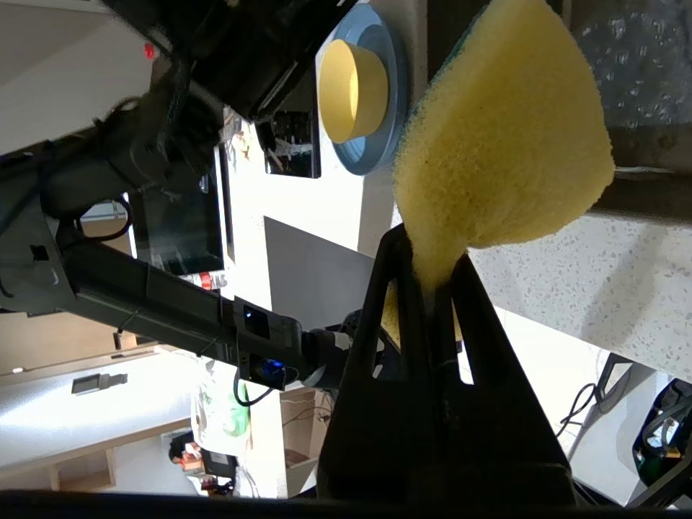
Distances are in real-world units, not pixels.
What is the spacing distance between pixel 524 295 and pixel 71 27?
5.549 feet

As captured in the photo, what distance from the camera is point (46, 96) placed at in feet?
5.076

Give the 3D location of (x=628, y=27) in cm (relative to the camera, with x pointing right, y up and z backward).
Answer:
(30.5, 25.1, -48.0)

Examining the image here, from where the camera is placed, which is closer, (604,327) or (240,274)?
(604,327)

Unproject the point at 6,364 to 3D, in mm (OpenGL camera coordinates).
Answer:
(-2142, -663, -3071)

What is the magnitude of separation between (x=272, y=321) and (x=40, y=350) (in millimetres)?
3194

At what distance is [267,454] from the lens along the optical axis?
155.4 centimetres

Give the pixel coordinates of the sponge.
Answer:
(504, 144)

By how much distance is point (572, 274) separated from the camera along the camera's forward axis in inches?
13.75

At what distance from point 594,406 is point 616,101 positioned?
828mm

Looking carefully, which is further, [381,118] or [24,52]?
[24,52]

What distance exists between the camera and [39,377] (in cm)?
318.1

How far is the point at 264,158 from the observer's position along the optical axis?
1044 mm

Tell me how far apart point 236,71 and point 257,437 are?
1493mm

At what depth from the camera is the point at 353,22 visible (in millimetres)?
576

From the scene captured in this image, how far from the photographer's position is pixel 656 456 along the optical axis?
93.2cm

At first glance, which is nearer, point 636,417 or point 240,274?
point 636,417

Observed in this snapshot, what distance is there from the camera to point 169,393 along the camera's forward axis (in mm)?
3393
